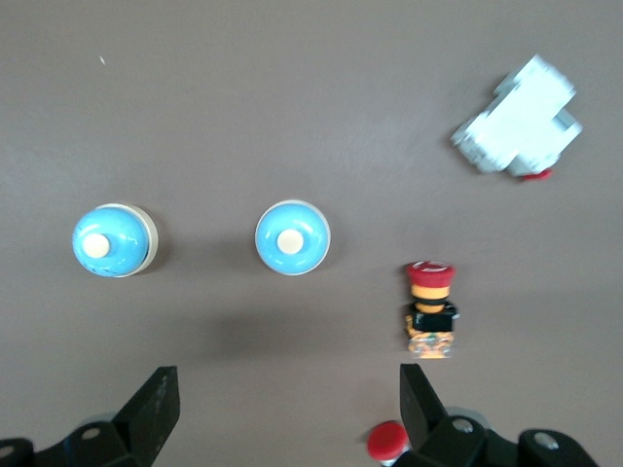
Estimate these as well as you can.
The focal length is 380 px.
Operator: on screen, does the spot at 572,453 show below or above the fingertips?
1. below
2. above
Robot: 1.
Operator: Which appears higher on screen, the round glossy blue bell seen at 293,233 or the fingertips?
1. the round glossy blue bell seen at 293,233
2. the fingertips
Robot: 1.
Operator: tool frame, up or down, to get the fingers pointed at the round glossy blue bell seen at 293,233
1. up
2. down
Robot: 1.
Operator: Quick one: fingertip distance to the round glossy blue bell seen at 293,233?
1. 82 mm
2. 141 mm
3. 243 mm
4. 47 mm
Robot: 2.
